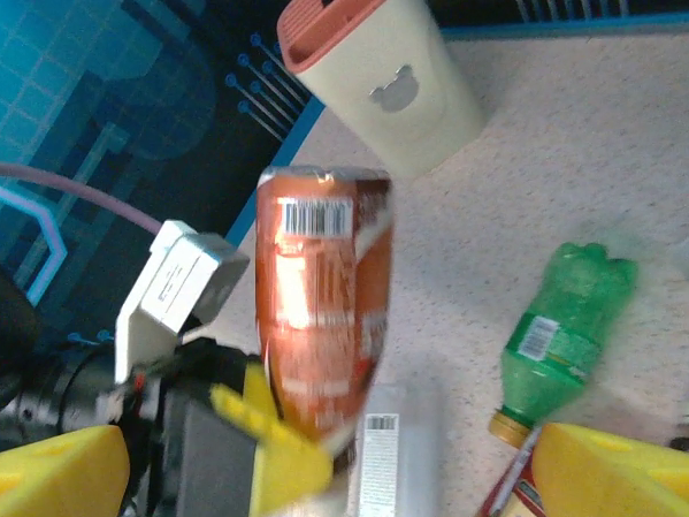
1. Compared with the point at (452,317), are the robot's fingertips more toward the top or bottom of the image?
bottom
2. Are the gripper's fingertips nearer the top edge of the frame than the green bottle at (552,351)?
no
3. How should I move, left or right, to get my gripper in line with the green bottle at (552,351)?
right
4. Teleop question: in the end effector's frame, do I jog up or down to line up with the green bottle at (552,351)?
down
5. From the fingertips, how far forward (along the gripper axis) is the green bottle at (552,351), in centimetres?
19.2 centimetres
